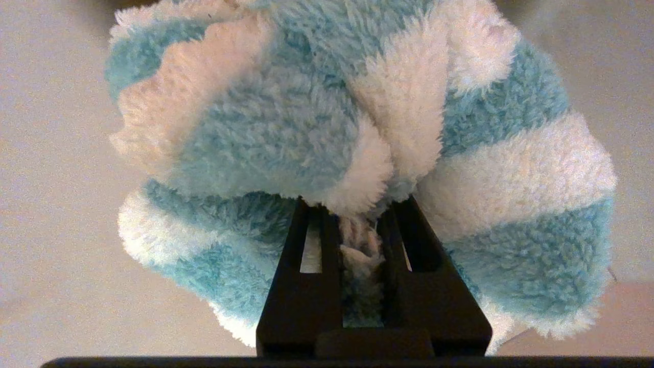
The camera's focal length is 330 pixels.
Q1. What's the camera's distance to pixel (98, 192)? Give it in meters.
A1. Approximately 0.267 m.

